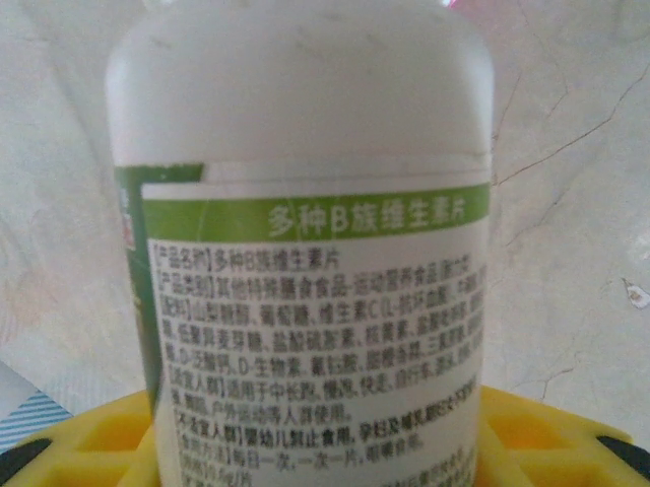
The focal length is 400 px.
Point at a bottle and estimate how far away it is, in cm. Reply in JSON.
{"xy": [301, 142], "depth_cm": 4.3}
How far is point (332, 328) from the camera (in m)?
0.045
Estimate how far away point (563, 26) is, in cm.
9.1
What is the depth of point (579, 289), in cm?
12.3
